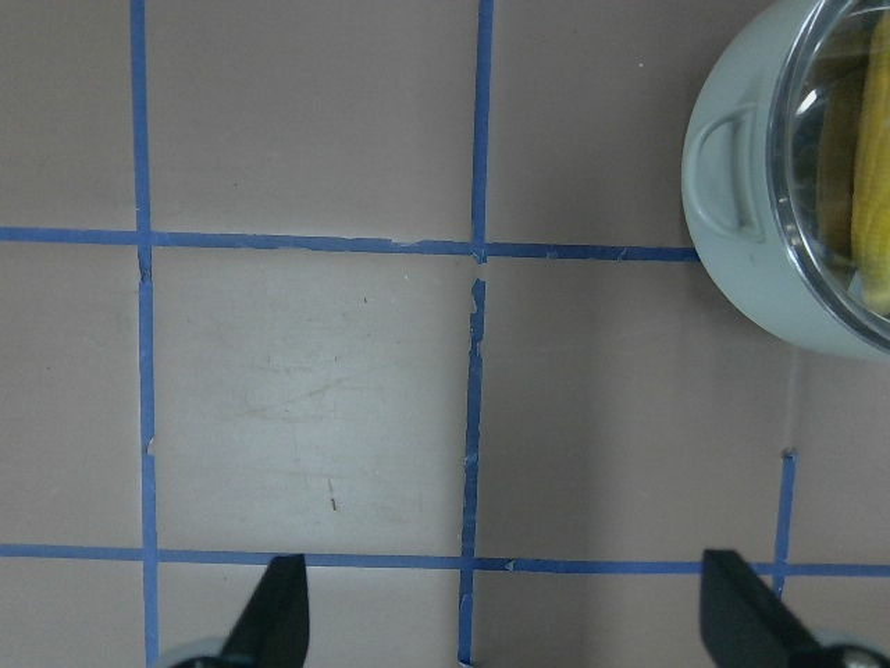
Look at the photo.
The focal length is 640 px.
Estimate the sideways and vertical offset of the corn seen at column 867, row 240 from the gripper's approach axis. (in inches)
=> Move the gripper 9.3 inches to the right and 3.5 inches up.
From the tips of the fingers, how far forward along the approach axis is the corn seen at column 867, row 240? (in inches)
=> 9.4 inches or so.
